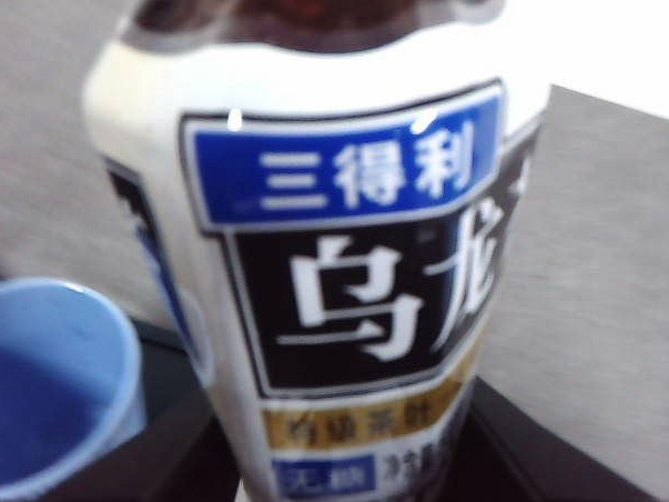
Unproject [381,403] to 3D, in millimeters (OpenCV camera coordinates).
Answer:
(7, 23, 76)

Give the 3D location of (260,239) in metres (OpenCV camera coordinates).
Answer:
(-0.009, -0.001, 0.061)

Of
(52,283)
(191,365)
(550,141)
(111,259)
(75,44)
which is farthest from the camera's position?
(550,141)

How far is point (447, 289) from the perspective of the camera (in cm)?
7.0

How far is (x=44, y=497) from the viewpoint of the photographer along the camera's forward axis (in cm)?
6.9

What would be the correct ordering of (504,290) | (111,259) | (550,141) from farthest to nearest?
(550,141) > (504,290) > (111,259)

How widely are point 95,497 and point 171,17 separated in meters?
0.063

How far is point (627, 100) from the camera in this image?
1.825 ft

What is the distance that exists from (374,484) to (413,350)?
0.028 metres

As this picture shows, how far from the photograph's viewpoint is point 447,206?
2.47 inches

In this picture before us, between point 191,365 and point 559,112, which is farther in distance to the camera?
point 559,112

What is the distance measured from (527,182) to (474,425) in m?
0.425

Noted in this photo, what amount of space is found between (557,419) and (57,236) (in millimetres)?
361

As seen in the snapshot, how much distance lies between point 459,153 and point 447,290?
2.0 cm

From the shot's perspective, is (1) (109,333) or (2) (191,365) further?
(2) (191,365)

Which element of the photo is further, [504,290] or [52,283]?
[504,290]

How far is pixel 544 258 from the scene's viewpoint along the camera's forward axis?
1.364ft

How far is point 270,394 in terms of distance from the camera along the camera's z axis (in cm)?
7.5

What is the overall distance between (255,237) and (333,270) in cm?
1.1

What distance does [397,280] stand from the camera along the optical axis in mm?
66

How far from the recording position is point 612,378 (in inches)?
14.05

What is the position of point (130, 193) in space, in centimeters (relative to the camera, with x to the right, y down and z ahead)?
(-2.6, -0.7, 6.3)

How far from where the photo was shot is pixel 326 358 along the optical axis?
7.2cm
